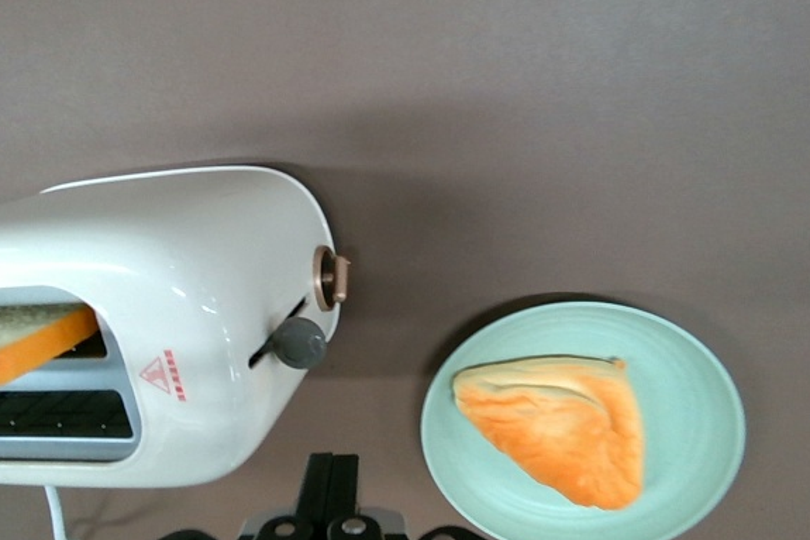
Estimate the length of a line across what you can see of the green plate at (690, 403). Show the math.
Physical span ≈ 20.2 cm
Edges: (421, 430), (744, 430)
Apparent span = 744 - 421 = 323 px
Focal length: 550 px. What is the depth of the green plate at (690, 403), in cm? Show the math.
Depth = focal length * physical span / apparent span = 550 * 20.2 / 323 = 34.4 cm
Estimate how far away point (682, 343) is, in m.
0.330
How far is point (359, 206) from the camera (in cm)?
35.0
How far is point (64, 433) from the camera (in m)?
0.262
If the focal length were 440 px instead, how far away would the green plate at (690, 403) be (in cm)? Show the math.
Depth = focal length * physical span / apparent span = 440 * 20.2 / 323 = 27.5 cm
